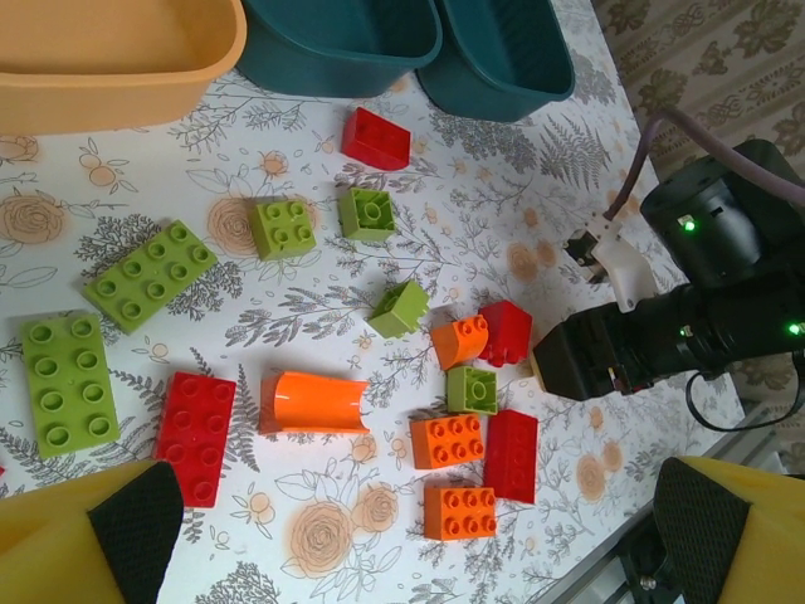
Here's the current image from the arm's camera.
**Suppose I mirror this picture across its horizontal axis. Would the lime green brick located at column 164, row 267 then appear on the left or right?**
Left

**In a per-half count of items, which half's total, left or right, does the lime green brick located at column 164, row 267 not add to?**
Right

